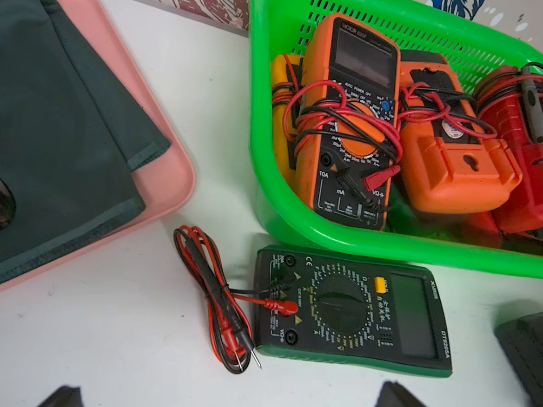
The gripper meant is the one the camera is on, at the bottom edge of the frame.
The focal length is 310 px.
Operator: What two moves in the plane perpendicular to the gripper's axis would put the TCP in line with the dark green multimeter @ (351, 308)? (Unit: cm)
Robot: 9.5 right, then 8.3 down
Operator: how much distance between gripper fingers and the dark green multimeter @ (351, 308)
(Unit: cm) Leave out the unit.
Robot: 18.1
